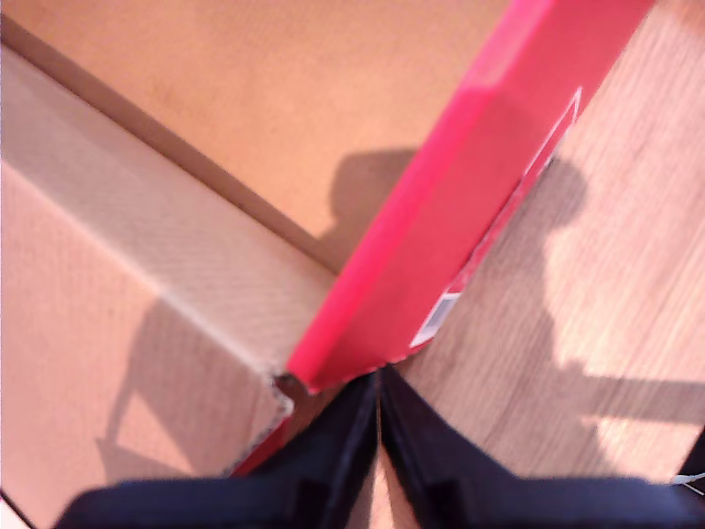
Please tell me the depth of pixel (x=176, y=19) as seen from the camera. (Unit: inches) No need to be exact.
About 9 inches from the camera.
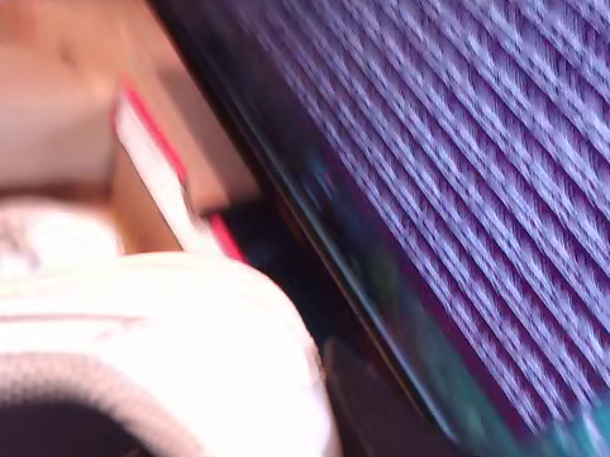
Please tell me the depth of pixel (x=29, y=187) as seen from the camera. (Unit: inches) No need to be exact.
About 16 inches from the camera.
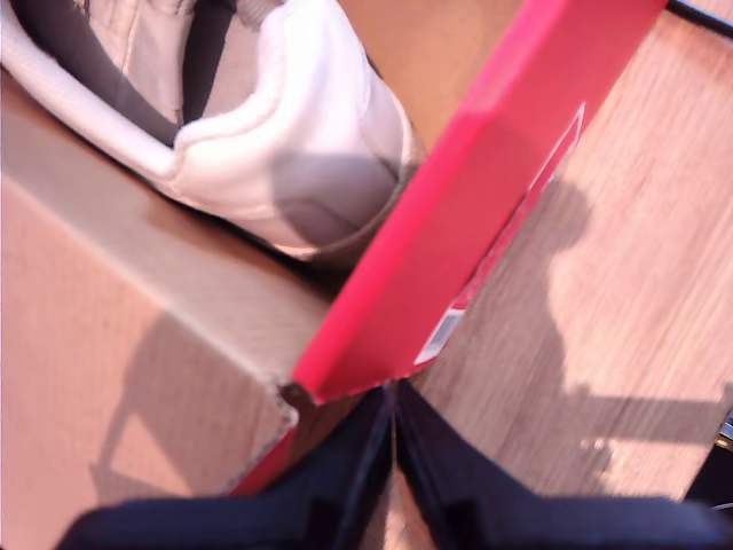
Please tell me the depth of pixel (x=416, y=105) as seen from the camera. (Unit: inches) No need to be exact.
About 8 inches from the camera.
